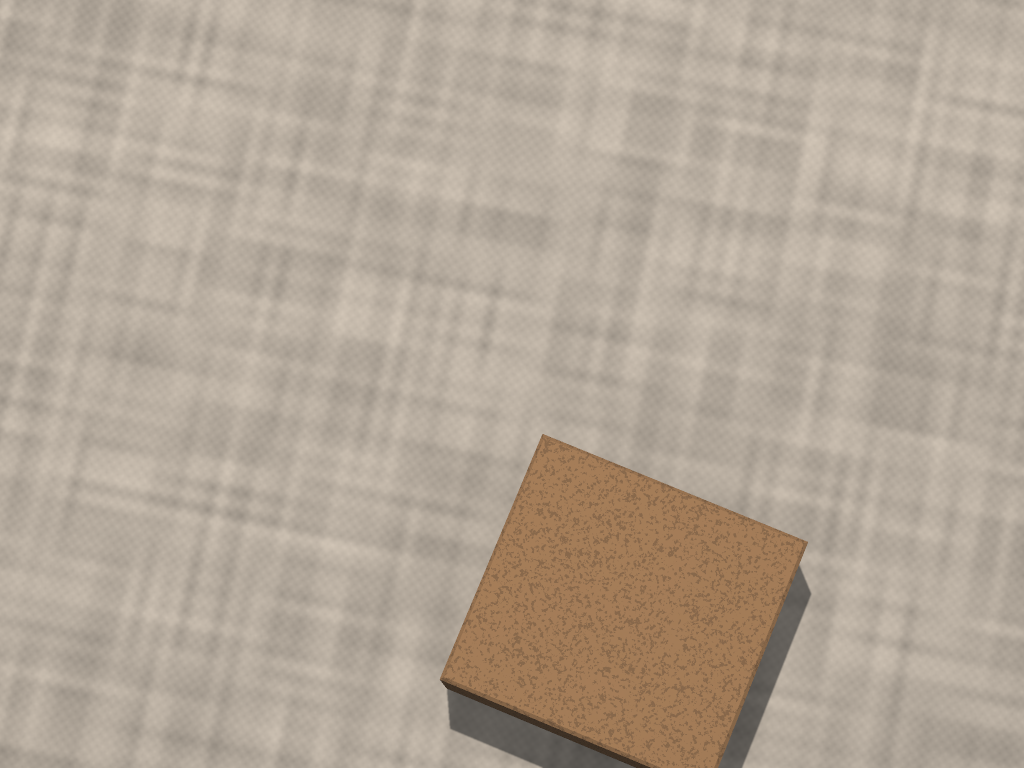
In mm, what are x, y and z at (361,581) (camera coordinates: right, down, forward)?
(-34, 45, 612)

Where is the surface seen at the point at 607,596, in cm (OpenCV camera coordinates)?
(2.1, 4.6, 57.8)

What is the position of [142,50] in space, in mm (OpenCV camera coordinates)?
(-88, -79, 636)

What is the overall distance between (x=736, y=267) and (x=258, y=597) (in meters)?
0.13

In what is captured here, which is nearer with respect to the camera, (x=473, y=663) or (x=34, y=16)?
(x=473, y=663)

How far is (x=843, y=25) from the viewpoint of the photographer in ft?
2.08

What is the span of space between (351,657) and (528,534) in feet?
0.19

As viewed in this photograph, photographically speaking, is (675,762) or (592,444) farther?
(592,444)

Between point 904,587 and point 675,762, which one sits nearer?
point 675,762

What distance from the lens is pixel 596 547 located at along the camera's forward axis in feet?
1.90

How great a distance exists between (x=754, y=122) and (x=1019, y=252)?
69 mm

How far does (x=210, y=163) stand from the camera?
631mm

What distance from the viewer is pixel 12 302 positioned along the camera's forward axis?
62.6 cm

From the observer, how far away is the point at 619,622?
577 mm

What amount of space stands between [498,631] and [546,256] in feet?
0.32

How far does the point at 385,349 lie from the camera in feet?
2.04

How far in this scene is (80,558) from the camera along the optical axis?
2.017 ft

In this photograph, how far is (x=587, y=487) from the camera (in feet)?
1.91

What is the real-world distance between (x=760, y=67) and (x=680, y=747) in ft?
0.54

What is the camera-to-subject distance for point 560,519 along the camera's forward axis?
58.1 cm
